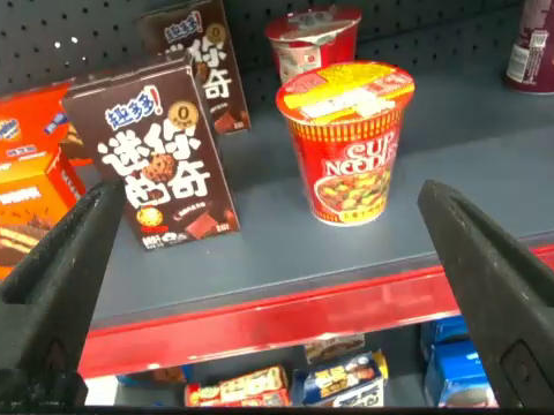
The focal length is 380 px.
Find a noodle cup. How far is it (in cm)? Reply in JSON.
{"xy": [341, 103], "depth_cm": 24.9}
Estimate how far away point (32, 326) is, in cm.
7.2
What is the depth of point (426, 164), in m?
0.348
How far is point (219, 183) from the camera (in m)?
0.293
